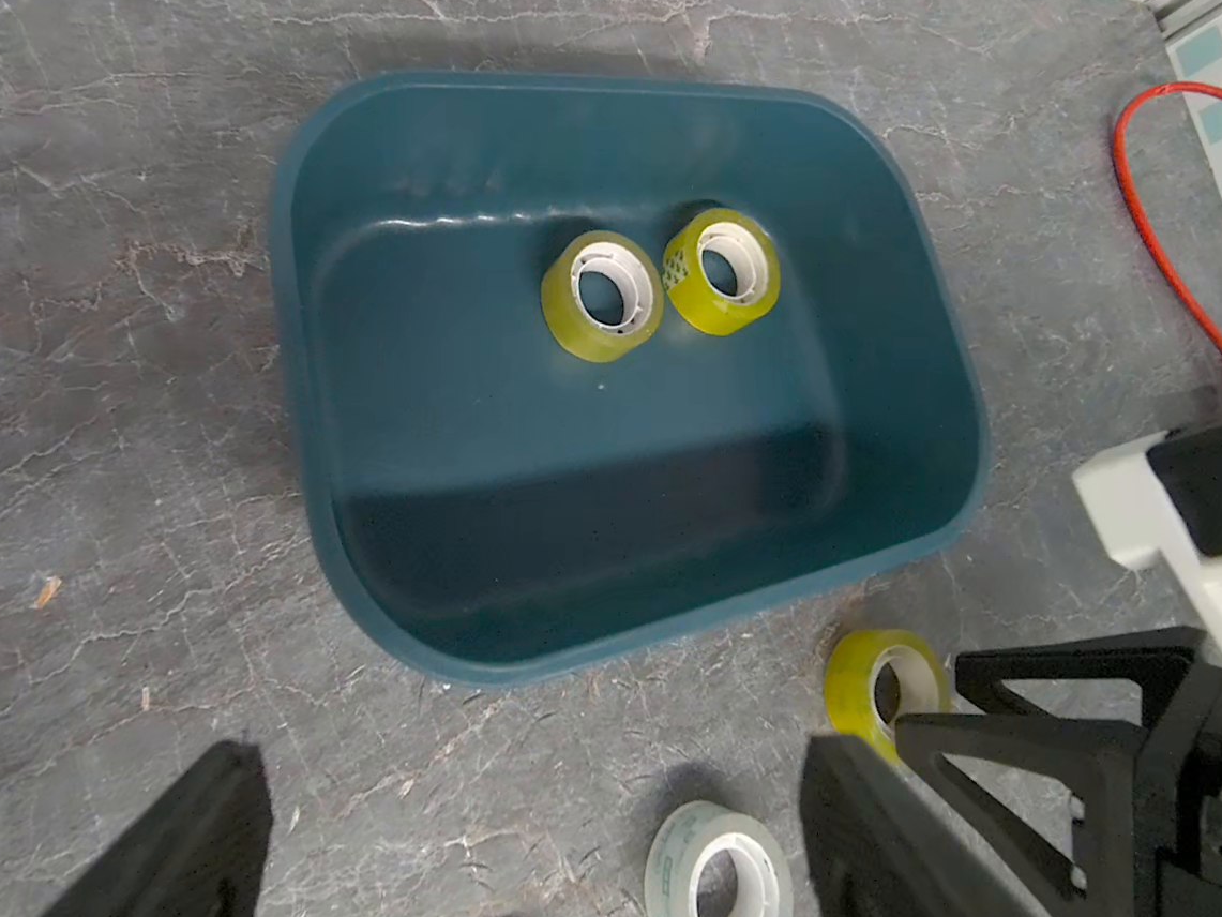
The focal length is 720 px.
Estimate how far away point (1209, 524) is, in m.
0.196
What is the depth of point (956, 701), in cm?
31.2
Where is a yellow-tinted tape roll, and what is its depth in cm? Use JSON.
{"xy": [724, 229], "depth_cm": 31.1}
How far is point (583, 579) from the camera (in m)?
0.260
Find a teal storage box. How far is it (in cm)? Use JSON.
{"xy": [553, 511], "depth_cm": 26.3}
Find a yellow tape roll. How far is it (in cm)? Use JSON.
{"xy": [874, 649], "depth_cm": 28.7}
